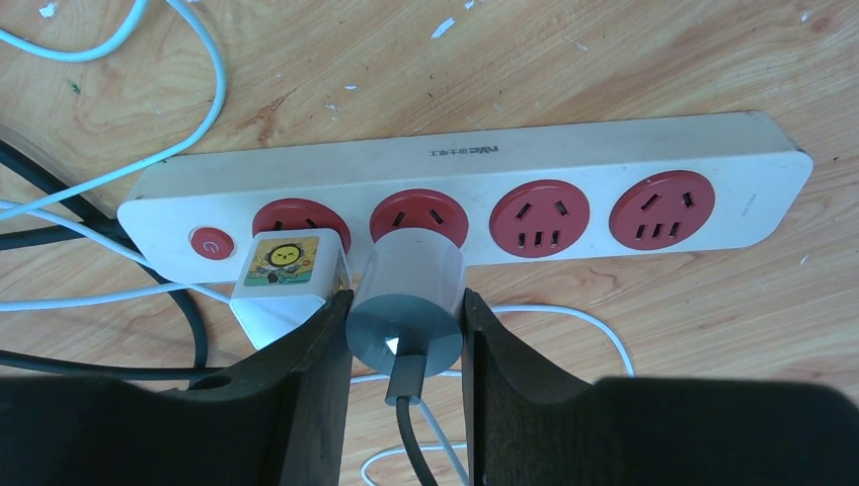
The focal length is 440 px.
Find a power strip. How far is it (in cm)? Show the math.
Pixel: (608, 162)
Opposite edges: (121, 225), (810, 175)
Size in pixels = √((810 − 121)² + (225 − 175)²) = 691 px
Physical size ≈ 24.8 cm
Distance from the camera = focal length × physical size ÷ size in pixels = 440 × 24.8 ÷ 691 = 15.8 cm
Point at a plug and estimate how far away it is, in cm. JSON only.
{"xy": [413, 265], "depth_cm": 12.7}
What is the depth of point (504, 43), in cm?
14.6
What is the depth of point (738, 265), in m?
0.22
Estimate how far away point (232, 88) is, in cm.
15.6
